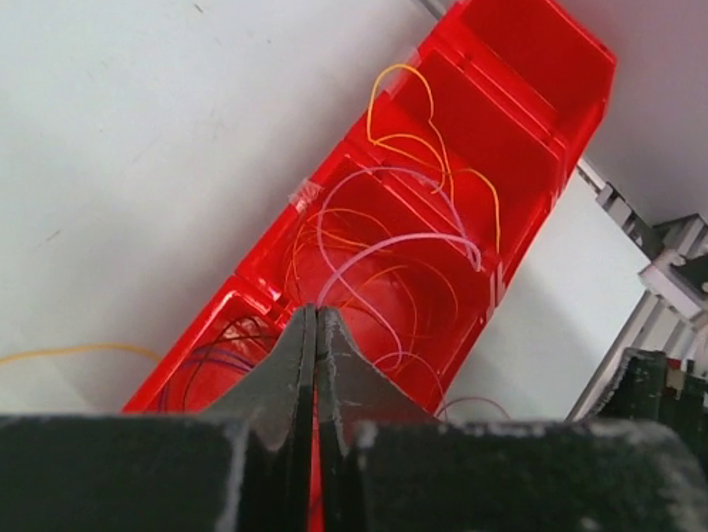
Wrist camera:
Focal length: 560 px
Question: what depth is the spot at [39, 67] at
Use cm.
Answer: approx. 38.5 cm

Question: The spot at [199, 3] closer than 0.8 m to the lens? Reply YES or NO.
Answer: YES

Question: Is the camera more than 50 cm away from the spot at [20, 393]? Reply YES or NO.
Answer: NO

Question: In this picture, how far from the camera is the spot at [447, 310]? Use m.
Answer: approx. 0.447 m

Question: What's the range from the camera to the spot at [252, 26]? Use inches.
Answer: approx. 18.0 in

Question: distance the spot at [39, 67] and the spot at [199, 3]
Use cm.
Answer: approx. 13.7 cm

